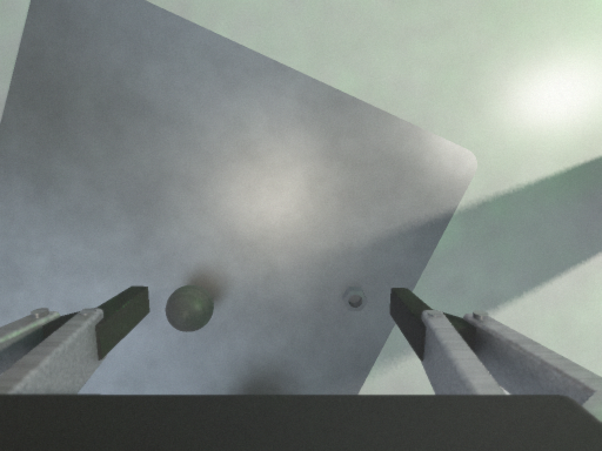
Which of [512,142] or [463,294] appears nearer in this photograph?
[512,142]

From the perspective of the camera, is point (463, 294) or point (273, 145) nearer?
point (273, 145)

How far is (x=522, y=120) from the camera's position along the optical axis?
277 mm

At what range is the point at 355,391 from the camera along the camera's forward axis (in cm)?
32.6

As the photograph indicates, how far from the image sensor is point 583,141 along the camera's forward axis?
0.28 metres

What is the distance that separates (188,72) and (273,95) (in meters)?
0.07

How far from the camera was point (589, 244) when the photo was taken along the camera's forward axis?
0.976ft

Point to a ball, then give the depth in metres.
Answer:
(189, 308), 0.269 metres

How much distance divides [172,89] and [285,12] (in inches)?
4.30

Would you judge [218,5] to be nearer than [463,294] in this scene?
Yes

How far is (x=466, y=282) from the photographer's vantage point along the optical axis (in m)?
0.30

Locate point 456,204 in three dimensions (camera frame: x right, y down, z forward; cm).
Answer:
(13.6, -1.8, 29.0)

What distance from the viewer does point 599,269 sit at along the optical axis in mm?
302

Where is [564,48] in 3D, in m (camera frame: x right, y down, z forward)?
(0.211, -0.141, 0.266)

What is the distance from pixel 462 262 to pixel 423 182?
83mm

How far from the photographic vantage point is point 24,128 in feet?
0.91

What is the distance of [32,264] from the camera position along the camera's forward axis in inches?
11.88

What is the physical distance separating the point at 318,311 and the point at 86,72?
0.28 meters
